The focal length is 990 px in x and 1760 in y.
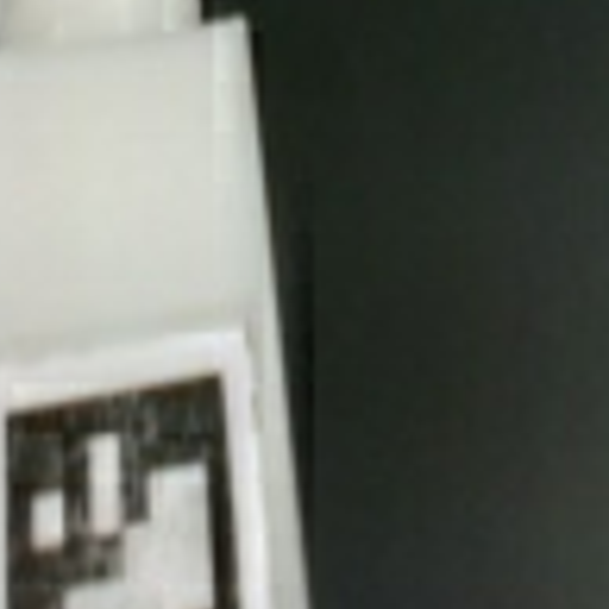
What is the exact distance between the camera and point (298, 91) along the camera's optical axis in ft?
0.449

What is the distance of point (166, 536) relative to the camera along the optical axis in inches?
3.41

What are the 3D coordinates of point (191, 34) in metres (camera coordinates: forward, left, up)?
(0.101, 0.012, 0.016)

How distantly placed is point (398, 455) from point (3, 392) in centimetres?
5.3

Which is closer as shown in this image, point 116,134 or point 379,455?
point 116,134

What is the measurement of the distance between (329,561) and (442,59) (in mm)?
46

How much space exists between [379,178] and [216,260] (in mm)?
45

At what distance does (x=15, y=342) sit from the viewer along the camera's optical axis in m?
0.090

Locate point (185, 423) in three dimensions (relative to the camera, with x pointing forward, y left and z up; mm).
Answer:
(90, 11, -6)

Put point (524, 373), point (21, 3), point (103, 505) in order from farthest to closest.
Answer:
point (524, 373)
point (21, 3)
point (103, 505)

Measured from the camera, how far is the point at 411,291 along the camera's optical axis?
5.14 inches

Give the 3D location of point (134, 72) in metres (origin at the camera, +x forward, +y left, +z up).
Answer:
(0.099, 0.017, 0.013)

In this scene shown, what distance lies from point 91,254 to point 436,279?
0.054 m

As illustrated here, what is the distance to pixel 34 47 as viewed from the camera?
0.099 meters

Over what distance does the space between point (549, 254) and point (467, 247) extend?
1.1 centimetres

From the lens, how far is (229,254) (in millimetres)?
95

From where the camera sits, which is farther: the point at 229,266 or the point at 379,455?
the point at 379,455

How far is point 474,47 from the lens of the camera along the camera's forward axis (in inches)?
5.63

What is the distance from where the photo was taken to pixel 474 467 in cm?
12.5

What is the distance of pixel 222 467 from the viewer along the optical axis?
0.292ft

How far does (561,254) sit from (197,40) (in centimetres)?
5.8

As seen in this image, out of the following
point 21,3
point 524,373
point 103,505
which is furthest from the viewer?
point 524,373

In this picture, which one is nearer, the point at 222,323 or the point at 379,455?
the point at 222,323
